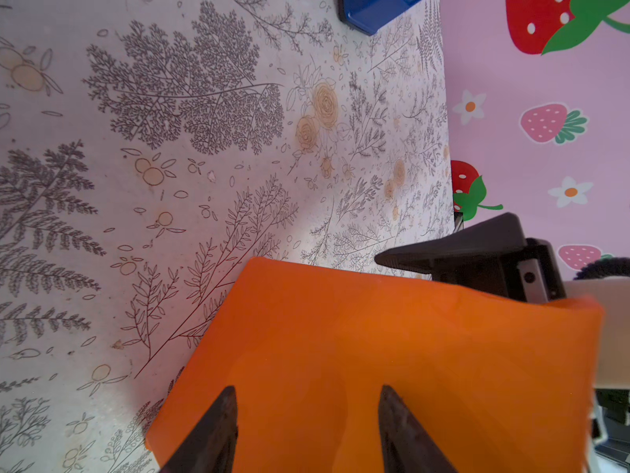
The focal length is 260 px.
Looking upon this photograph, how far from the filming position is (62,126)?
0.126 metres

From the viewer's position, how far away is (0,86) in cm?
11.2

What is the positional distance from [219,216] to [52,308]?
97mm

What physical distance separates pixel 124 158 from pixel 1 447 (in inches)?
5.46

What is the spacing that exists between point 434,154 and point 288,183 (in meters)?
0.377

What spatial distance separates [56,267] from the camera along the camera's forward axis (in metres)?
0.126

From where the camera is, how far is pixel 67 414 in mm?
131

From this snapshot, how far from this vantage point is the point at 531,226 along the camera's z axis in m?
0.606

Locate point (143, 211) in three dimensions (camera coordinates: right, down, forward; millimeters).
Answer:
(-100, -13, 153)

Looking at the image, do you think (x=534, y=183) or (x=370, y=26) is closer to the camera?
(x=370, y=26)

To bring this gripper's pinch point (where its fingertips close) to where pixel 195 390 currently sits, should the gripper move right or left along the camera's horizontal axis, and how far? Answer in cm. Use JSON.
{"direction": "left", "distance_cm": 7.1}

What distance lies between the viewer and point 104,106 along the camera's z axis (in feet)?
0.451

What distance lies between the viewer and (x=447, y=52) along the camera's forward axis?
531 mm

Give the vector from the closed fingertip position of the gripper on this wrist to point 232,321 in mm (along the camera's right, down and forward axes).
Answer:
(-53, -1, 79)

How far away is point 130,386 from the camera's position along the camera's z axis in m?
0.152

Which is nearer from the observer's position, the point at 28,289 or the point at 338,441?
the point at 338,441

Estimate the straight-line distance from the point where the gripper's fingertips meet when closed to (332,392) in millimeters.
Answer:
19

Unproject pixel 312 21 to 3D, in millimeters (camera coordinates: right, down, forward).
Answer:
(-3, -180, 244)

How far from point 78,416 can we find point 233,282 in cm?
10.6

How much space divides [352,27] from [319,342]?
0.998 ft

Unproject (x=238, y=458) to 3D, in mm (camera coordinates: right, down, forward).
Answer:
(-35, 94, 116)

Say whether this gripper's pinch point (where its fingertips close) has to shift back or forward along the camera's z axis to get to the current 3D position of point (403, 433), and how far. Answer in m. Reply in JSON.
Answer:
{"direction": "back", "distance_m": 0.024}

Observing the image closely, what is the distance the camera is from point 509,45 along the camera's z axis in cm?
47.9

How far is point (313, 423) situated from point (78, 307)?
130 mm

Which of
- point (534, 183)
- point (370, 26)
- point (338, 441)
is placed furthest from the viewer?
point (534, 183)

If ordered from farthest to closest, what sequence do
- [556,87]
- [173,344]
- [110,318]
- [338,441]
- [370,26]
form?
[556,87] → [370,26] → [173,344] → [110,318] → [338,441]

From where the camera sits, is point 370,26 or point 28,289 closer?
point 28,289
